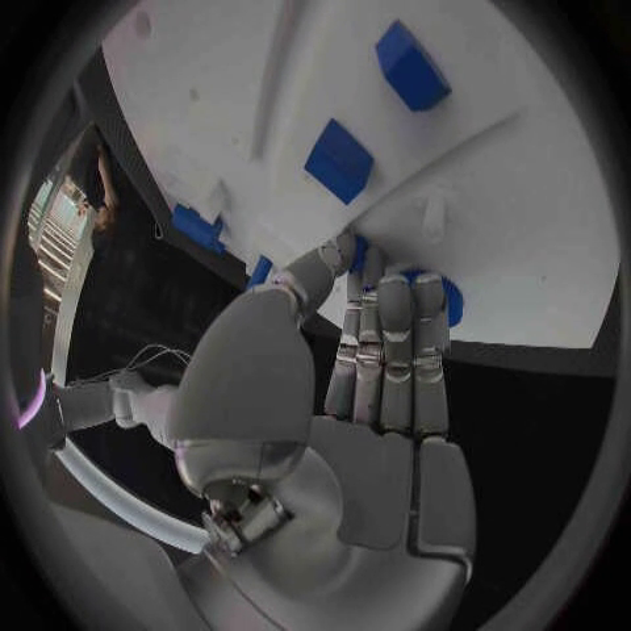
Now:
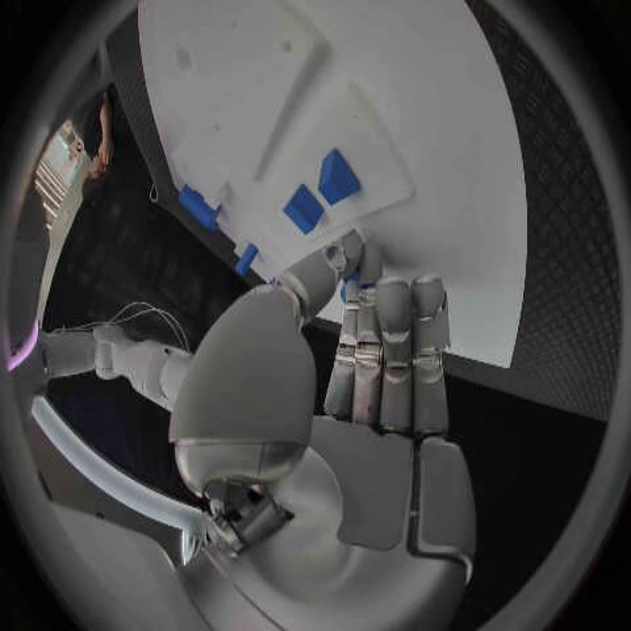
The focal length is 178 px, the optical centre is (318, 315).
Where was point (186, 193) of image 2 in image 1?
[180, 214]
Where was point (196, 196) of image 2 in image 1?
[191, 214]
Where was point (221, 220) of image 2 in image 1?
[225, 237]
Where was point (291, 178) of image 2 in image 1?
[303, 130]
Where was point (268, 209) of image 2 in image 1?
[277, 200]
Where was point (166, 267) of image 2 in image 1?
[181, 304]
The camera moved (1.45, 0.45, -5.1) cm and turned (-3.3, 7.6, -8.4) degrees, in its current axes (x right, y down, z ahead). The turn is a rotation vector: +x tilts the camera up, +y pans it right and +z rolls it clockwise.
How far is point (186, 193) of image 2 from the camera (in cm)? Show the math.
In image 1: (180, 214)
Lens distortion: too large to triangulate
Depth ≈ 18.4 cm
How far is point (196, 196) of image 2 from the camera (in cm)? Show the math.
In image 1: (191, 214)
Lens distortion: too large to triangulate
Depth ≈ 19.2 cm
